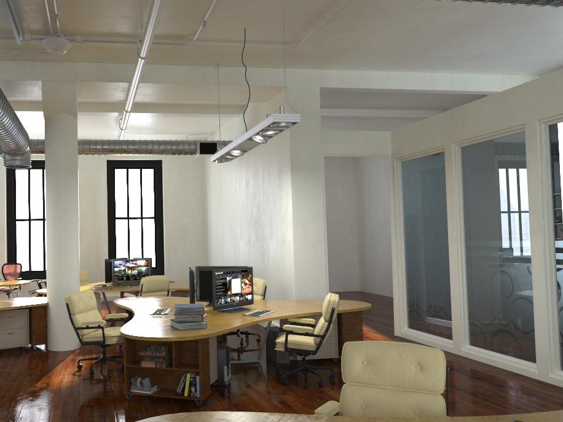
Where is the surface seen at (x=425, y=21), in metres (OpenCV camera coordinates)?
(1.82, -2.46, 7.56)

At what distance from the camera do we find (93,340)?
6.57 m

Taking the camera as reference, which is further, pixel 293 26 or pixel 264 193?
pixel 264 193

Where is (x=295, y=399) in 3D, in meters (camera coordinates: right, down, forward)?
(0.14, 1.96, 5.77)

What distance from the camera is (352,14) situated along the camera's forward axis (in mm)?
7087

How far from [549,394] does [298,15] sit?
5067mm

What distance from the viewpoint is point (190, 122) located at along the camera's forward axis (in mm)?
12776

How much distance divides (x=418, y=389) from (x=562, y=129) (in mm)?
4286

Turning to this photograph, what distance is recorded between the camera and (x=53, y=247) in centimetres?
798

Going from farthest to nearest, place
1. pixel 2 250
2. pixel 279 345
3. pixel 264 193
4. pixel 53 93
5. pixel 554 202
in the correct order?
pixel 2 250 → pixel 264 193 → pixel 53 93 → pixel 554 202 → pixel 279 345

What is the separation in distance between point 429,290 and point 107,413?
5.46 m

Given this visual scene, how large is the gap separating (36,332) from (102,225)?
6841 millimetres

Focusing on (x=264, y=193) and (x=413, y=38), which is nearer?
(x=413, y=38)

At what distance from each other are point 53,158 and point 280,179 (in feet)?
12.4

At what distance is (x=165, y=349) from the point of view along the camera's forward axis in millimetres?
5475

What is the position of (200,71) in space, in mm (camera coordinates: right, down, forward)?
(-1289, -2221, 8602)

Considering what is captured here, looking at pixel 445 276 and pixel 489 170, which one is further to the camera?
pixel 445 276

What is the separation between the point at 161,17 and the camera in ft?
21.7

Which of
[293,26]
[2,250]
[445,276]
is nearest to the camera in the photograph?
[293,26]

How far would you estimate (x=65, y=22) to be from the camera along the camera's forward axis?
6.47m

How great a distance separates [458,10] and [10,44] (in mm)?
5841

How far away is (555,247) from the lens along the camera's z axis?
670cm

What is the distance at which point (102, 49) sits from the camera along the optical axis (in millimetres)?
7513
